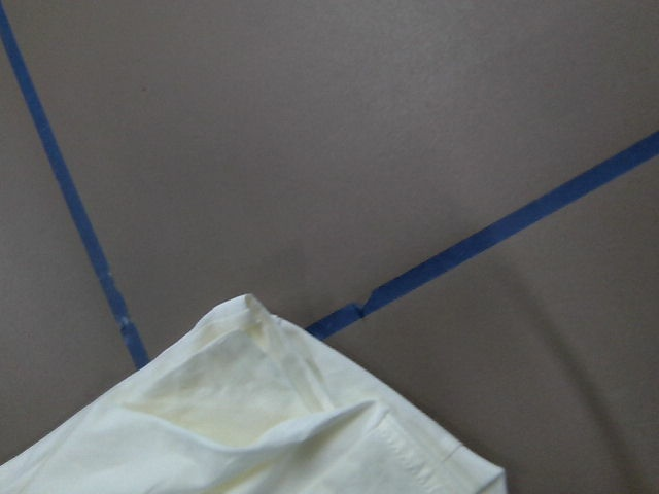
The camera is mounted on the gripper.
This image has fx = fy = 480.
What depth would a depth sensor at the camera report for pixel [68, 79]? Answer: about 12.5in
Tell me if pixel [391, 270] is farther away than pixel [75, 316]. Answer: no
i need the depth for pixel [139, 89] Answer: about 11.9in
What's the camera depth reading for pixel [589, 138]? Answer: about 9.3in
Depth of pixel [187, 415] from the viewer? Answer: about 10.1in
Depth estimate for pixel [113, 479], please. Answer: about 10.0in
